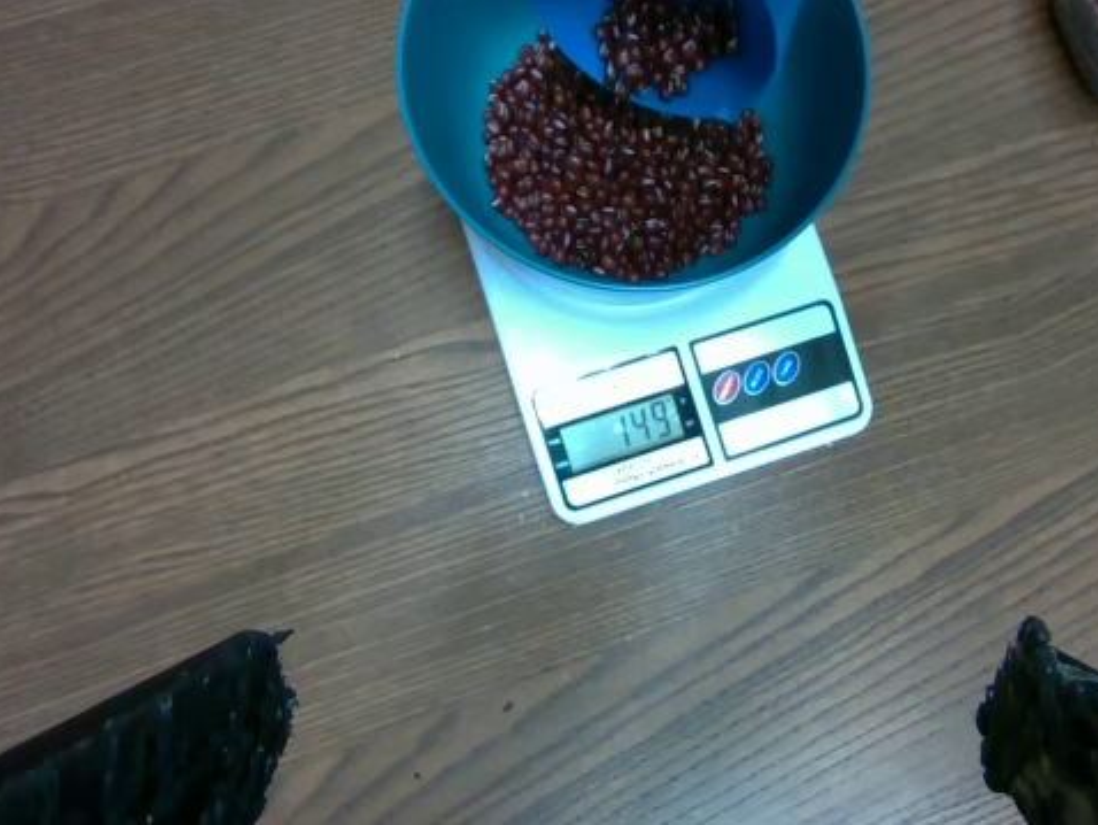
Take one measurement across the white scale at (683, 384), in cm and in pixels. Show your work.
Real span ≈ 15.2 cm
Opposite edges: (513, 380), (834, 282)
Span in pixels = √((834 - 513)² + (380 - 282)²) = 336 px
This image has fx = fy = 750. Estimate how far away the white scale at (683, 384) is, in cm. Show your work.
Distance from the camera = focal length · real span / span in pixels = 750 · 15.2 / 336 = 33.9 cm
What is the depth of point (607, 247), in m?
0.307
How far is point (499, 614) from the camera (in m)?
0.338
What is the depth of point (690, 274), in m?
0.314
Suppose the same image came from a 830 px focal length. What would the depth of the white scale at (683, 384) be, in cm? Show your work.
Distance from the camera = focal length · real span / span in pixels = 830 · 15.2 / 336 = 37.5 cm
